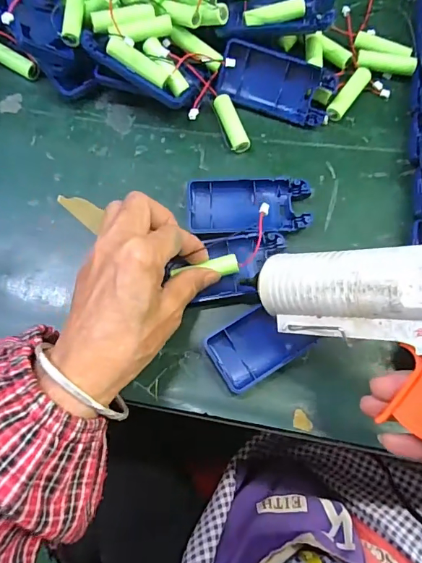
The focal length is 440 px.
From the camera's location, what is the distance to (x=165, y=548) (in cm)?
52.8

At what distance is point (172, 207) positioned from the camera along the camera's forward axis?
35.0 centimetres

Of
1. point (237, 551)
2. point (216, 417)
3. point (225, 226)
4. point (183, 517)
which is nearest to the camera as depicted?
point (216, 417)

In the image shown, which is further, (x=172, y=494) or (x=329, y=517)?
(x=172, y=494)

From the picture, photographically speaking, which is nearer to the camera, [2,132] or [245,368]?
[245,368]

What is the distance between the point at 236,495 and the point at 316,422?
243 millimetres

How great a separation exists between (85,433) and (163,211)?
150 millimetres

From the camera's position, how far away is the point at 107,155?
360 millimetres

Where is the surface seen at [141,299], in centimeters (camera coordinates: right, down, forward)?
(-3.8, 1.0, 24.0)

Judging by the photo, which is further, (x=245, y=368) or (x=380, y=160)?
(x=380, y=160)

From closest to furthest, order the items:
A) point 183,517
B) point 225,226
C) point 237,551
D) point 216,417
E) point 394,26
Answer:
point 216,417, point 225,226, point 394,26, point 237,551, point 183,517

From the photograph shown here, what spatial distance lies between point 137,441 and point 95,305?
1.257ft

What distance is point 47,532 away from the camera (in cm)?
22.2

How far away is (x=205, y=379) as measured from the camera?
1.029 ft

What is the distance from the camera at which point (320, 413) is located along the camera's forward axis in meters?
0.305

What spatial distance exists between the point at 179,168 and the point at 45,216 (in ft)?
0.374

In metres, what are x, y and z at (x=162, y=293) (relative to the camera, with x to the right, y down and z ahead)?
(-0.029, 0.007, 0.265)

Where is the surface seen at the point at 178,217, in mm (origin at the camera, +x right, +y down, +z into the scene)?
(-25, -51, 347)

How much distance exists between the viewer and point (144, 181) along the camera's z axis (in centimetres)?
35.5

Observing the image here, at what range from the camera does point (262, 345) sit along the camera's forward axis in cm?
31.3

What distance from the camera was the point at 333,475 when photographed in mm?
528

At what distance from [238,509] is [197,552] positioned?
7.2 centimetres

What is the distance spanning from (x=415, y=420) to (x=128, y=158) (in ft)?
0.914
